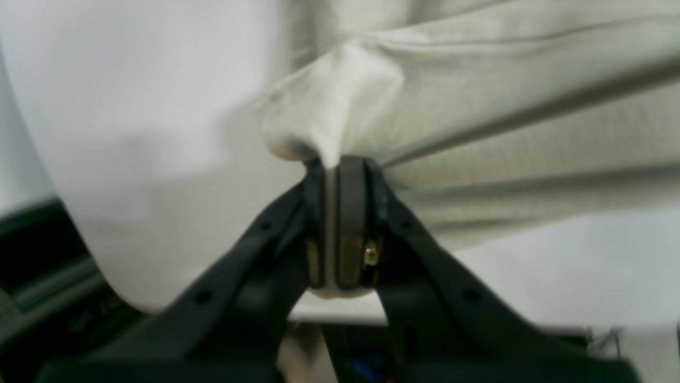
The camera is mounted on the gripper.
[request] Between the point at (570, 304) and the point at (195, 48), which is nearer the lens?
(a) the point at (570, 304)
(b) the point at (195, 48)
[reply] (a)
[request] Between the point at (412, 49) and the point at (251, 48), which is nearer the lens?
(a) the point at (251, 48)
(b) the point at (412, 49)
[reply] (b)
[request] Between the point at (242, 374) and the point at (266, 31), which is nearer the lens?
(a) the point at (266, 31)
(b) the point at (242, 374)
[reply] (b)
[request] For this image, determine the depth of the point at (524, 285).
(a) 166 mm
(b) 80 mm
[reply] (a)
